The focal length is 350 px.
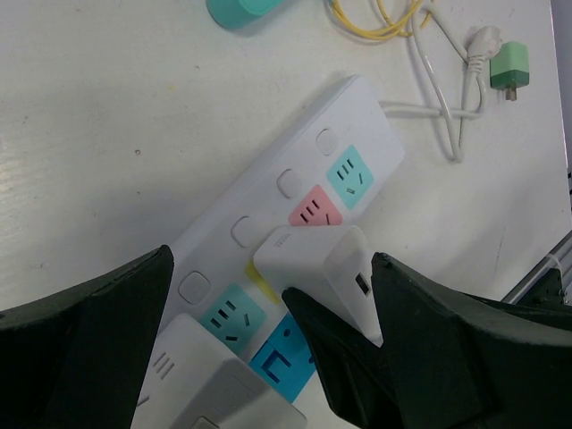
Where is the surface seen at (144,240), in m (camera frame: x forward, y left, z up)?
(0.201, 0.081, -0.014)

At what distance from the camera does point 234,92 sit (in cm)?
22.8

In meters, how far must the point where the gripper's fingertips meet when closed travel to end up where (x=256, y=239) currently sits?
0.06

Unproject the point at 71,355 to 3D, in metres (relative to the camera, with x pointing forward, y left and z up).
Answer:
(0.080, 0.049, -0.032)

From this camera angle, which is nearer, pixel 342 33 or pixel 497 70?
pixel 342 33

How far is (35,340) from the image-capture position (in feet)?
0.23

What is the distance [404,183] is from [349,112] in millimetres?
112

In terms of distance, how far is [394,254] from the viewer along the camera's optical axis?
1.053 ft

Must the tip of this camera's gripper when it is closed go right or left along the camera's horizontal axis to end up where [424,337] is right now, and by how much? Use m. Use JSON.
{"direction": "right", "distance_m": 0.043}

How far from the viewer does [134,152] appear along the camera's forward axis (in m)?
0.20

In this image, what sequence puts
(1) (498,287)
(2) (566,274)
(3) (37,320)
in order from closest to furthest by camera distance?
(3) (37,320), (1) (498,287), (2) (566,274)

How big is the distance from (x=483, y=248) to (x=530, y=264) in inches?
5.28

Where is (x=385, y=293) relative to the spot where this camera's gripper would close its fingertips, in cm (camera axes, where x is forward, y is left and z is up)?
(-2.1, -4.3, -1.1)

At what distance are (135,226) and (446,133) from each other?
0.31 meters

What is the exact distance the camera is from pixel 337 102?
0.24 m

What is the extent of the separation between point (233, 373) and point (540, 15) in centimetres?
59.5

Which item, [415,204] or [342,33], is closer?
[342,33]

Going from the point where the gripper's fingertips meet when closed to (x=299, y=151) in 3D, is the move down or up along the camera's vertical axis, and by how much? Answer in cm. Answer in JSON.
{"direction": "up", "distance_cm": 5.9}

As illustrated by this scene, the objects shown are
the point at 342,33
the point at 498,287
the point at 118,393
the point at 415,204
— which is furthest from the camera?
the point at 498,287

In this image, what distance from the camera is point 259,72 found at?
238 millimetres

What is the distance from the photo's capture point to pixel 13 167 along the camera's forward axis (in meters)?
0.17

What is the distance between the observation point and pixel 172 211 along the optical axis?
209 mm

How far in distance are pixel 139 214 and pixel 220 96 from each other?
9.0 cm

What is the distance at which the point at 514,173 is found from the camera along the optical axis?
0.44 m

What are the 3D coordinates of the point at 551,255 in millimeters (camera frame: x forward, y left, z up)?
(515, -398, -57)

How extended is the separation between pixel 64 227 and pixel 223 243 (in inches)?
3.22

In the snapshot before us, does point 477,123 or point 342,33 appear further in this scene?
point 477,123
